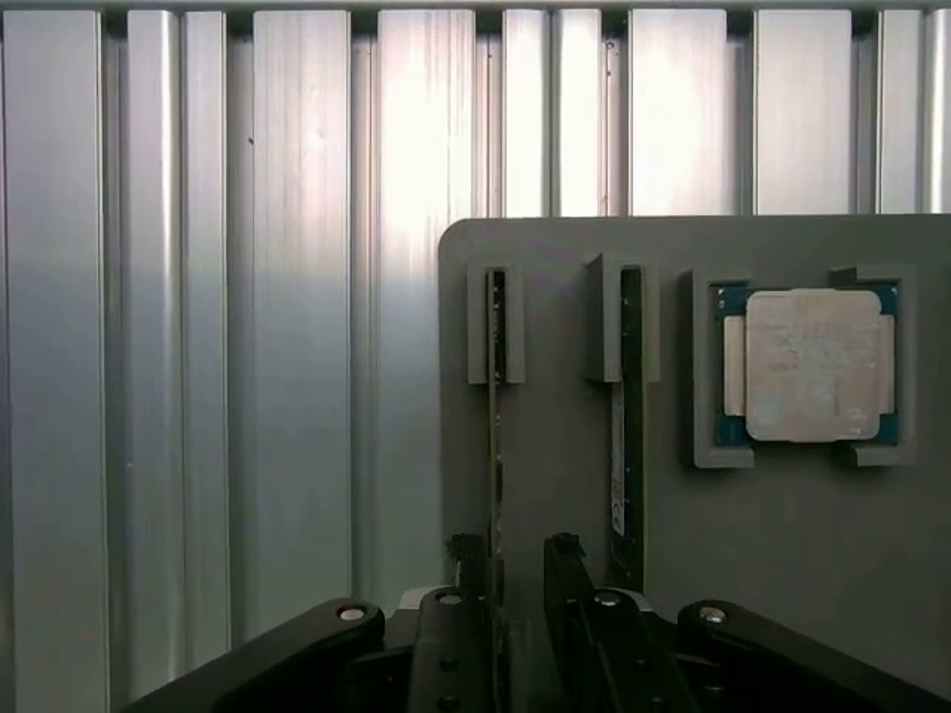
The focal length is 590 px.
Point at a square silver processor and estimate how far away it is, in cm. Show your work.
Position in the image: (820, 345)
Edges: (818, 290), (818, 441)
Apparent size = 441 - 290 = 151 px
Physical size ~ 4.3 cm
Depth = focal length * physical size / apparent size = 590 * 4.3 / 151 = 16.8 cm
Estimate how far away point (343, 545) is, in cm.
18.6
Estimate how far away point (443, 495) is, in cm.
18.2
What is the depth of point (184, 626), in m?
0.189
